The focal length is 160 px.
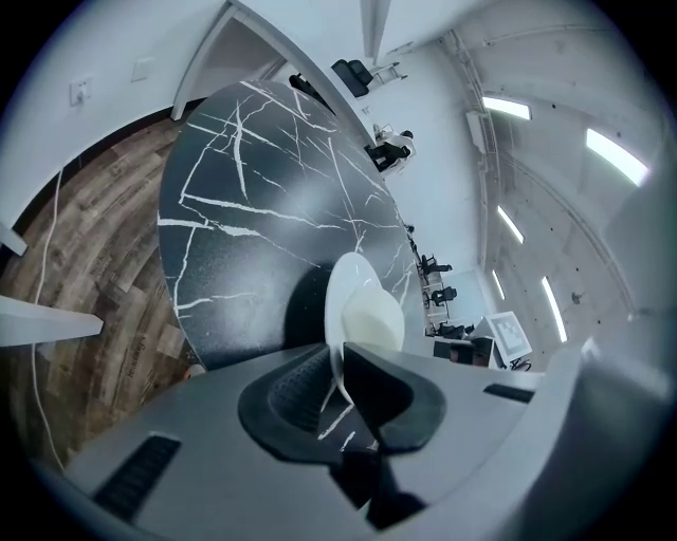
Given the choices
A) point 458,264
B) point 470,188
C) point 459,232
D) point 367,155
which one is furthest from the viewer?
point 458,264

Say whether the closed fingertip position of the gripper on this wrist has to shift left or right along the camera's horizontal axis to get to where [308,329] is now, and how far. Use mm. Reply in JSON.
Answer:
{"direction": "left", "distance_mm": 31}

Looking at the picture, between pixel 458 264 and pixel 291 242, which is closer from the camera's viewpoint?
pixel 291 242

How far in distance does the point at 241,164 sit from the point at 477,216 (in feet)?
20.454

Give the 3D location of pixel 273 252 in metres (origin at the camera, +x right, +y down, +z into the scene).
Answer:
(-0.047, -0.011, 0.112)

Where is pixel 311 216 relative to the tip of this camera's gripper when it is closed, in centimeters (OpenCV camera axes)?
(-3.5, -10.6, 4.9)

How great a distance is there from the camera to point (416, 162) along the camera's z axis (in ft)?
11.102

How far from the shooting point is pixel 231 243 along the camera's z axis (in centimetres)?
8.7

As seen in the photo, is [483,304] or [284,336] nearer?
[284,336]

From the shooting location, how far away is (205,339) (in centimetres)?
6.3

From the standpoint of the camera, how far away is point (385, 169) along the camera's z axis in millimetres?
2405

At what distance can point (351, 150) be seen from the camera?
14.42 inches

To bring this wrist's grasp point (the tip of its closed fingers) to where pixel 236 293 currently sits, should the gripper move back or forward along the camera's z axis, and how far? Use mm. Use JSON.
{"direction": "back", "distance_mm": 27}

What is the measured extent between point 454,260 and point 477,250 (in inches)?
38.99

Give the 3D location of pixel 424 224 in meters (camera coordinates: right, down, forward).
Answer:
(2.823, -1.380, 4.711)

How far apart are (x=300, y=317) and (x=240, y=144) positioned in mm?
155

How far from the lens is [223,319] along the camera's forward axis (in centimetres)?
7.3

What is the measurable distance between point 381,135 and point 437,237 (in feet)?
13.221

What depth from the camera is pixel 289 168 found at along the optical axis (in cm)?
14.9

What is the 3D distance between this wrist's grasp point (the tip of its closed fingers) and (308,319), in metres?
0.035

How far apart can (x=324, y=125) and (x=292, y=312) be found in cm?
36.5

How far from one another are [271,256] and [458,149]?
16.562 ft

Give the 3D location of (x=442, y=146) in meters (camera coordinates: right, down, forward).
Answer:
(2.573, -2.964, 2.927)

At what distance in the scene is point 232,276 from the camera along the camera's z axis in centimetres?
8.4

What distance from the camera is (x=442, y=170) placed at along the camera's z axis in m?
3.374

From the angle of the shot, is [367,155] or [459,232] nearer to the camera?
[367,155]

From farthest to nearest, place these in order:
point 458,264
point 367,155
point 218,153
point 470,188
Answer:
point 458,264
point 470,188
point 367,155
point 218,153
